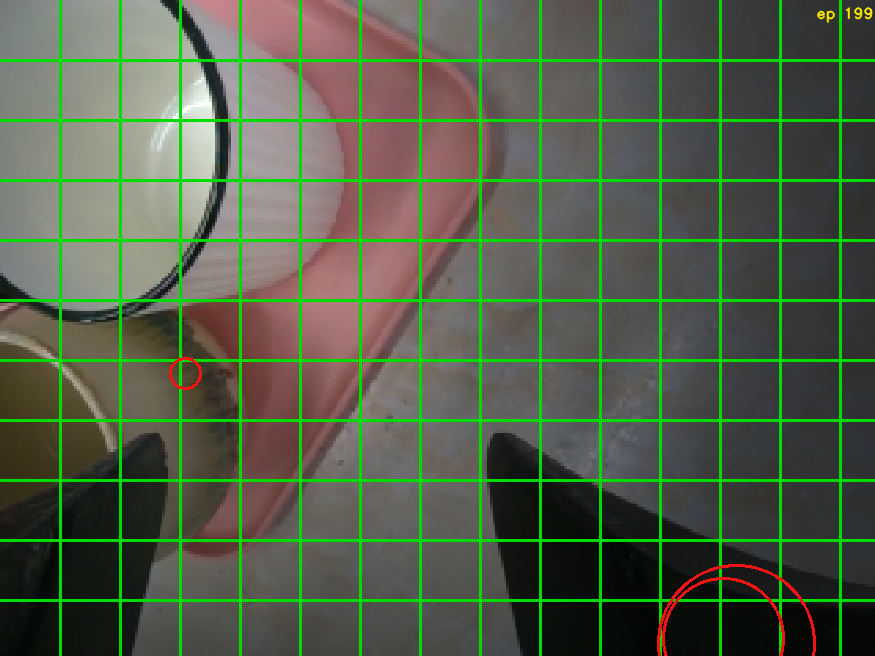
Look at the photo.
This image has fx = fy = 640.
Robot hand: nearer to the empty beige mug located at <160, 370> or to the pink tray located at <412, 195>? empty beige mug
